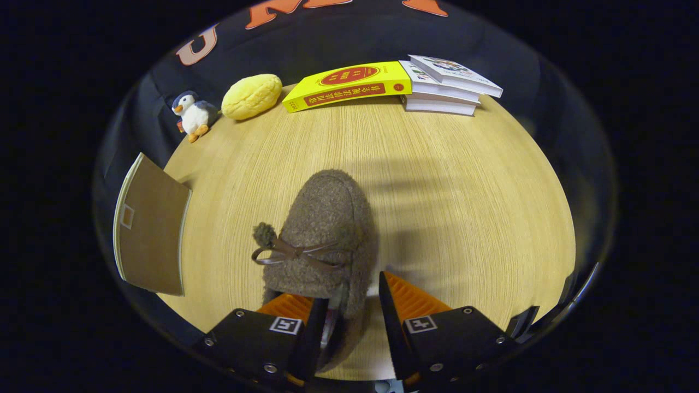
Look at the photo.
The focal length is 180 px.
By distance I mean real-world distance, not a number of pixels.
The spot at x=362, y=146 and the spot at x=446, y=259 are 21.0cm apart.
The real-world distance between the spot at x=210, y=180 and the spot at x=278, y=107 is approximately 25.3cm.
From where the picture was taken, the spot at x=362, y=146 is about 25.5cm away.
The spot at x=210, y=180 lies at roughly 27.8cm from the camera.
